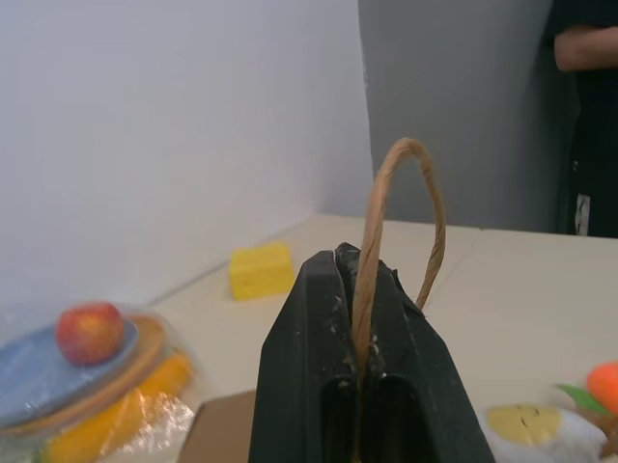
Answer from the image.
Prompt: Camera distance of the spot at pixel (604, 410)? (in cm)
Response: 28.5cm

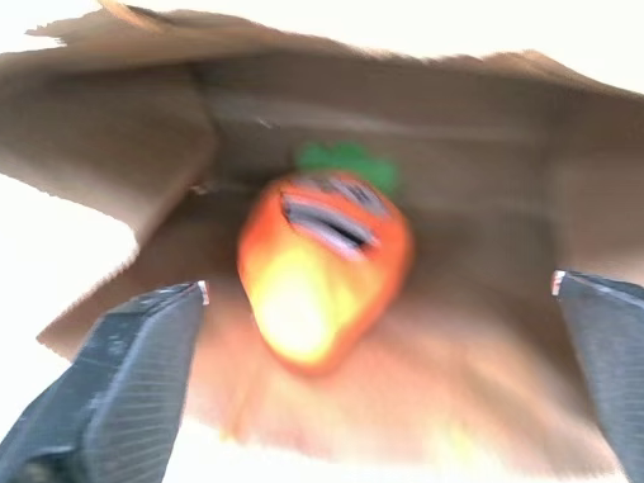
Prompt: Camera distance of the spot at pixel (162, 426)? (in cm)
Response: 8.0cm

